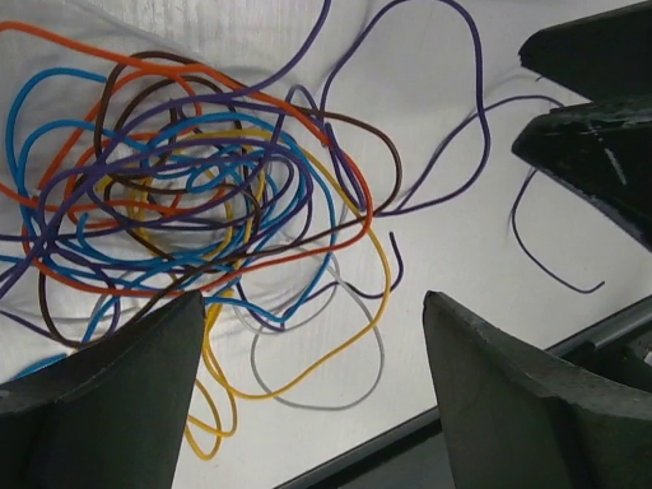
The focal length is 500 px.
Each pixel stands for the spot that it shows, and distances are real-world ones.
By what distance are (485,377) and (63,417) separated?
72mm

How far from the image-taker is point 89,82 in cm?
14.0

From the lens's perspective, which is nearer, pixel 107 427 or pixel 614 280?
pixel 107 427

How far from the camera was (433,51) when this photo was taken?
0.205 metres

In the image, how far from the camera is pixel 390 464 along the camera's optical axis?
1.249 feet

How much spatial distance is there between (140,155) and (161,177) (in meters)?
0.014

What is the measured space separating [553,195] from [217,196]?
0.230 meters

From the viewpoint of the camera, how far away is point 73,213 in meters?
0.152

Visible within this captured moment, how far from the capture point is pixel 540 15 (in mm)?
228

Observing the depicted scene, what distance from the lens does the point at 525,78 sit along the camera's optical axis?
244 mm

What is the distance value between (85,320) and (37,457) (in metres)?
0.126

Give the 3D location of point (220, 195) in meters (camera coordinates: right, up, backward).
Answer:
(-0.037, 0.017, -0.174)

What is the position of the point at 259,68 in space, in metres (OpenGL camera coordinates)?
(-0.023, 0.059, -0.167)

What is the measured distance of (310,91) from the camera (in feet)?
0.599

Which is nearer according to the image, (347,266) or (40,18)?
(40,18)

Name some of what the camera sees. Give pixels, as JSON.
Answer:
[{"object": "cables", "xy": [181, 172]}]

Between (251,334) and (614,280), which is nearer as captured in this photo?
(251,334)

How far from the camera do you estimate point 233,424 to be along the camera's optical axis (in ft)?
0.842
